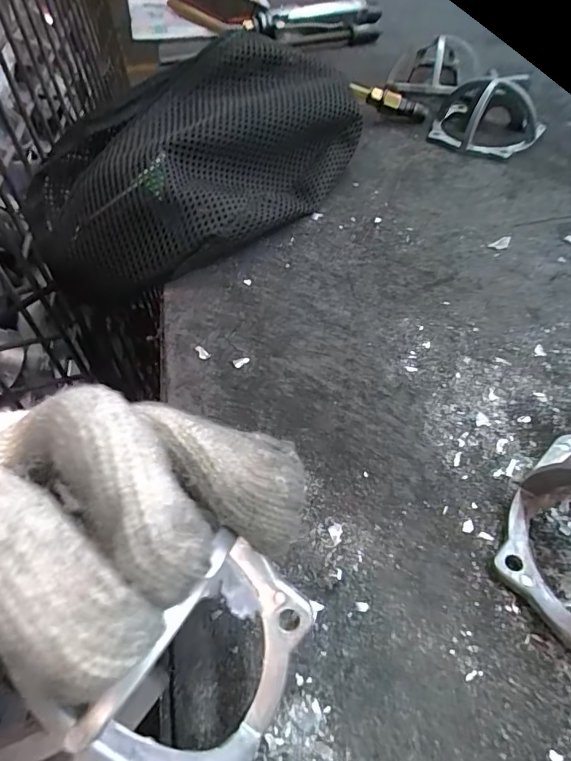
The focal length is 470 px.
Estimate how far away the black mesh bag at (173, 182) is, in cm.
31.1
